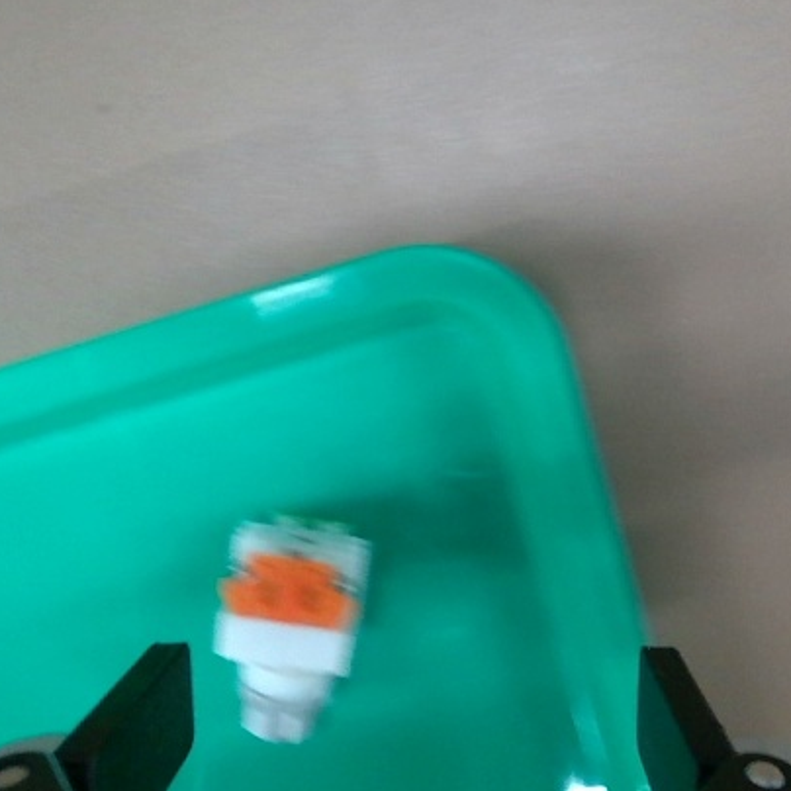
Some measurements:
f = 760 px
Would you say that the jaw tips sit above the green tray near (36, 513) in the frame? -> no
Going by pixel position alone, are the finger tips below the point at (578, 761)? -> no
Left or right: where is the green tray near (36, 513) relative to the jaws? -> left
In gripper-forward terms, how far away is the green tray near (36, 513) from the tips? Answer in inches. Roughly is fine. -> around 3 inches
